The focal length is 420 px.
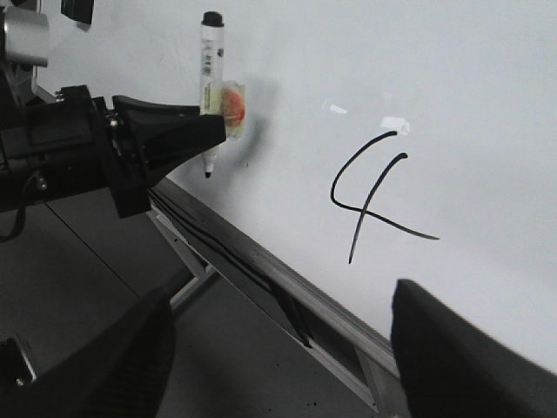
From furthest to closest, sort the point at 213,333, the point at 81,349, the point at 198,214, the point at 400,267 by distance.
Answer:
the point at 213,333 → the point at 198,214 → the point at 400,267 → the point at 81,349

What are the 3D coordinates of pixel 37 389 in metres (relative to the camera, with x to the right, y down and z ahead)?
(-0.039, 0.031, 0.069)

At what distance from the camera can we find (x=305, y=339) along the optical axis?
2.399 ft

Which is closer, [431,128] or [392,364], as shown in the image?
[431,128]

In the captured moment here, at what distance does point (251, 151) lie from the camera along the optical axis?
38.4cm

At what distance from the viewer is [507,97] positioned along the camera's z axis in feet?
0.753

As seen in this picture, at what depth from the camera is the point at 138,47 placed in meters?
0.523

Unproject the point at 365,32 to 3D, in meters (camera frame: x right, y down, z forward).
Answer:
(0.057, -0.114, 0.291)

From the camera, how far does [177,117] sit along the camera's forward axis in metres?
0.311

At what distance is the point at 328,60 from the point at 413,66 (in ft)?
0.232

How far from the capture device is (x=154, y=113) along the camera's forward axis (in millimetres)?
307

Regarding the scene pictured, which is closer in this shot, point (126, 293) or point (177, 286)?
point (126, 293)

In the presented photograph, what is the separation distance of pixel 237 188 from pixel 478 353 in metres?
0.337

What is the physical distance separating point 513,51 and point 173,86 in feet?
1.138

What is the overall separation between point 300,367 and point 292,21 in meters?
1.123

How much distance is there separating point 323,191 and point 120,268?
108.9cm

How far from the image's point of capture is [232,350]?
135.6 cm

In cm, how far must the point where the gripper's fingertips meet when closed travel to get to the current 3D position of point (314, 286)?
22.7

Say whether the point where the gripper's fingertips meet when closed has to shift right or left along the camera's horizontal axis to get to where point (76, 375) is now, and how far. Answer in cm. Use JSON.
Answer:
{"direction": "left", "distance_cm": 3.6}

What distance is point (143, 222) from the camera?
4.074 ft

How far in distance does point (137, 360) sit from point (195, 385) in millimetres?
1363

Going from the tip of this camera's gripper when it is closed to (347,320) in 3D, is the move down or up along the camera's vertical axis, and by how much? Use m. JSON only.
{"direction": "down", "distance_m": 0.057}

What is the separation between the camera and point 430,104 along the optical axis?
0.854 ft

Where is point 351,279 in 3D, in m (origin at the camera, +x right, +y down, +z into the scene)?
(0.051, 0.058, 0.312)

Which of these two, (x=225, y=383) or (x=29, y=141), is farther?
(x=225, y=383)

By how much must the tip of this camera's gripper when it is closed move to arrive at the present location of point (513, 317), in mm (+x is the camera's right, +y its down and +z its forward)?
(125, 32, 117)

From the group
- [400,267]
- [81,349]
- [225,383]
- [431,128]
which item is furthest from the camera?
[225,383]
